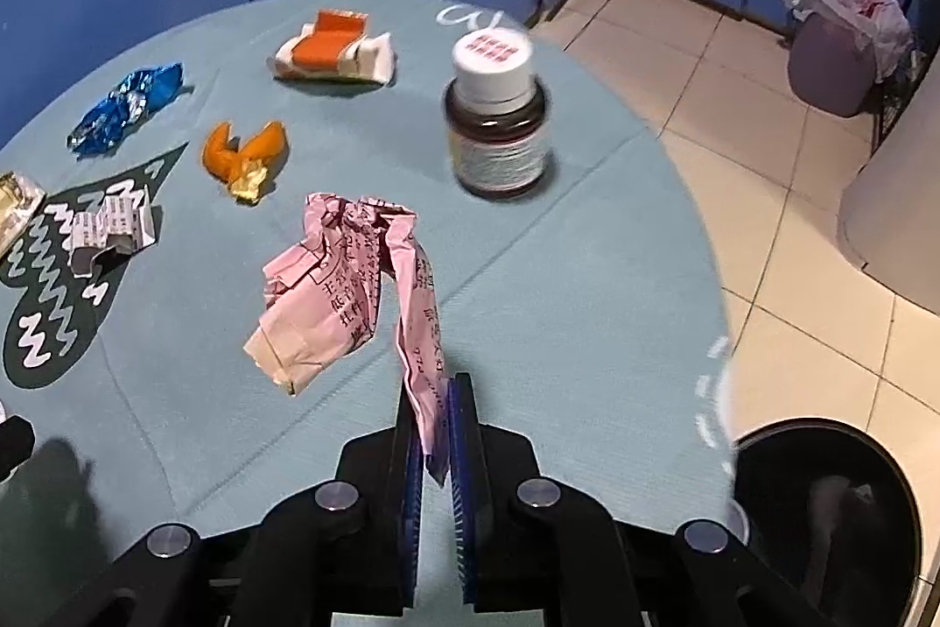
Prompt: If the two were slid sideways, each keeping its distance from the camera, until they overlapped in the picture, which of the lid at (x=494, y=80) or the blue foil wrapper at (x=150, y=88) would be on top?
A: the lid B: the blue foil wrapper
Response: A

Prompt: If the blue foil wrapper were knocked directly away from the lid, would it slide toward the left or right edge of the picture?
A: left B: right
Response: A

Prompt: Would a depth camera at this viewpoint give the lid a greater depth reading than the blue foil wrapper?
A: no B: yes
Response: A

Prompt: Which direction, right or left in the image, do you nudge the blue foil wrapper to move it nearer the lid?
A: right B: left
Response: A

